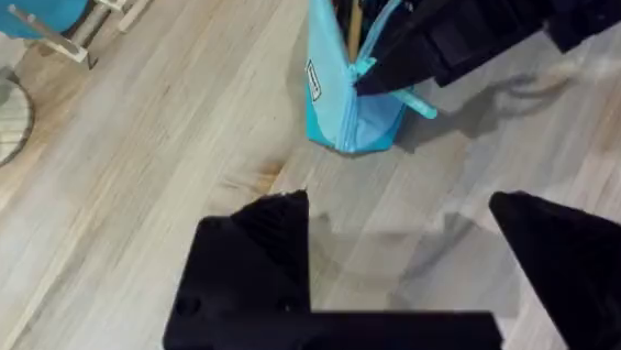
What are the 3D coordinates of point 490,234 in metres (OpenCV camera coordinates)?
(0.151, 0.050, 0.336)

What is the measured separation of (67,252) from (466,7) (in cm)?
39.0

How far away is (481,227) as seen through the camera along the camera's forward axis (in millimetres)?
338

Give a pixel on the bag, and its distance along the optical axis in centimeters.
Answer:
[341,89], 29.0 centimeters

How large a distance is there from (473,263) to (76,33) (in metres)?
0.46

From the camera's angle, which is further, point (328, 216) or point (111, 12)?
point (111, 12)

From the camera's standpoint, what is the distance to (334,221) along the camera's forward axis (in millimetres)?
354

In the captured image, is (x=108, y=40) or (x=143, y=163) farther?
(x=108, y=40)

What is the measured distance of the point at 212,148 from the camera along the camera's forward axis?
38.4 cm

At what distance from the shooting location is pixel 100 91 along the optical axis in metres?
0.41

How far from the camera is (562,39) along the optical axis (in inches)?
7.01

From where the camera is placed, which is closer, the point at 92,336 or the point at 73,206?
the point at 92,336

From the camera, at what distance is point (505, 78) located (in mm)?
363

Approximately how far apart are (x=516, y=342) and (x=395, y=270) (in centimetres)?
10.7

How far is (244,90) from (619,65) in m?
0.34

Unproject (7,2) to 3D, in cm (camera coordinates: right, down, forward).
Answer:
(-27.8, -15.7, 36.4)

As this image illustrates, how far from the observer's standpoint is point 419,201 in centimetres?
34.9

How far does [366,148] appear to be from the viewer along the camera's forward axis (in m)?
0.34
